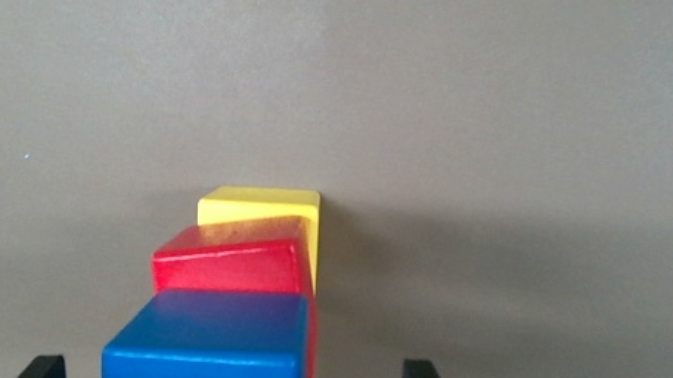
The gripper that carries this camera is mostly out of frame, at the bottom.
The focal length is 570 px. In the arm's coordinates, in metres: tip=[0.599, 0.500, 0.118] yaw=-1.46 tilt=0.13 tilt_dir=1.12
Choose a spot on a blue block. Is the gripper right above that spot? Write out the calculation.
Blue block: at (204, 371)
Going straight down, the gripper lands at: (240, 374)
Gap right in the image: about -0.005 m
Gap up in the image: about 0.011 m
Image right, in the arm's axes = (cos(yaw), sin(yaw)) = (cos(-1.46), sin(-1.46)) = (0.111, -0.994)
Image up, in the arm's axes = (-sin(yaw), cos(yaw)) = (0.994, 0.111)
Move = gap right * image right + gap up * image up = -0.005 * (0.111, -0.994) + 0.011 * (0.994, 0.111) = (0.010, 0.006) m
Target = tip + move = (0.599, 0.500) + (0.010, 0.006) = (0.609, 0.506) m
Distance to move = sqrt(0.010^2 + 0.006^2) = 0.012 m
Lined up (within 0.02 m)? 0.012 < 0.02, so yes
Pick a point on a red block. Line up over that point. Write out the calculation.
Red block: at (242, 256)
Going straight down, the gripper lands at: (240, 374)
Gap right in the image: about -0.003 m
Gap up in the image: about 0.029 m
Image right, in the arm's axes = (cos(yaw), sin(yaw)) = (cos(-1.46), sin(-1.46)) = (0.111, -0.994)
Image up, in the arm's axes = (-sin(yaw), cos(yaw)) = (0.994, 0.111)
Move = gap right * image right + gap up * image up = -0.003 * (0.111, -0.994) + 0.029 * (0.994, 0.111) = (0.028, 0.006) m
Target = tip + move = (0.599, 0.500) + (0.028, 0.006) = (0.627, 0.506) m
Distance to move = sqrt(0.028^2 + 0.006^2) = 0.029 m
Lined up before the move (within 0.02 m)? 0.029 >= 0.02, so no
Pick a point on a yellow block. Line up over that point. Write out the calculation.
Yellow block: at (230, 204)
Going straight down, the gripper lands at: (240, 374)
Gap right in the image: about -0.015 m
Gap up in the image: about 0.041 m
Image right, in the arm's axes = (cos(yaw), sin(yaw)) = (cos(-1.46), sin(-1.46)) = (0.111, -0.994)
Image up, in the arm's axes = (-sin(yaw), cos(yaw)) = (0.994, 0.111)
Move = gap right * image right + gap up * image up = -0.015 * (0.111, -0.994) + 0.041 * (0.994, 0.111) = (0.039, 0.019) m
Target = tip + move = (0.599, 0.500) + (0.039, 0.019) = (0.638, 0.519) m
Distance to move = sqrt(0.039^2 + 0.019^2) = 0.043 m
Lined up before the move (within 0.02 m)? 0.043 >= 0.02, so no
